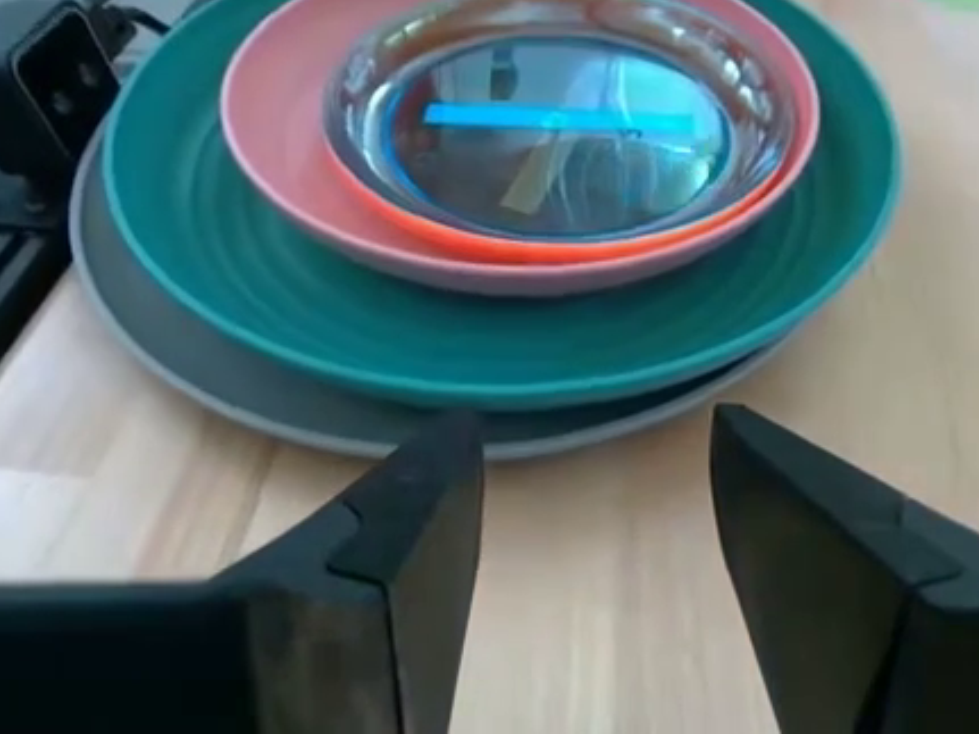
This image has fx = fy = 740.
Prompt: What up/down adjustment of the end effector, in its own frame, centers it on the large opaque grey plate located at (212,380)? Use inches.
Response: 1.0 inches down

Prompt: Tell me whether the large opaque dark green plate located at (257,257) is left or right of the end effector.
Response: left

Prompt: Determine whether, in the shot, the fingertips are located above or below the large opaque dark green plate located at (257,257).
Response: below

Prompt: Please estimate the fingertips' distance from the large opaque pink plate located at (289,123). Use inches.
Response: roughly 7.1 inches

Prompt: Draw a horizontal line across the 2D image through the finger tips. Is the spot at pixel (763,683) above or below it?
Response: below

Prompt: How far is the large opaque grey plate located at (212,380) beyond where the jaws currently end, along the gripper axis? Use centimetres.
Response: roughly 8.2 centimetres

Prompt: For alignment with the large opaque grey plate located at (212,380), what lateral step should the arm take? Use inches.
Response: 3.7 inches to the left

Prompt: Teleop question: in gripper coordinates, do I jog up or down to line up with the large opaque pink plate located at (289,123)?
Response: up

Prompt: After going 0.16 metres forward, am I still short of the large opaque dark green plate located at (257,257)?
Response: no

